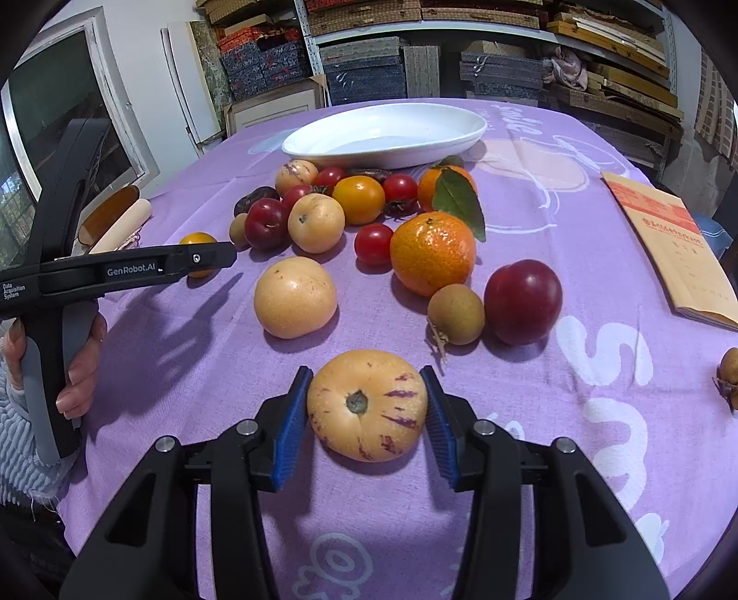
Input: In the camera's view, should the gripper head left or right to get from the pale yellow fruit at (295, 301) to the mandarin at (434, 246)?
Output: Right.
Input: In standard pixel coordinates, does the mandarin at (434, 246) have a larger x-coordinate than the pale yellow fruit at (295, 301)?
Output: Yes.
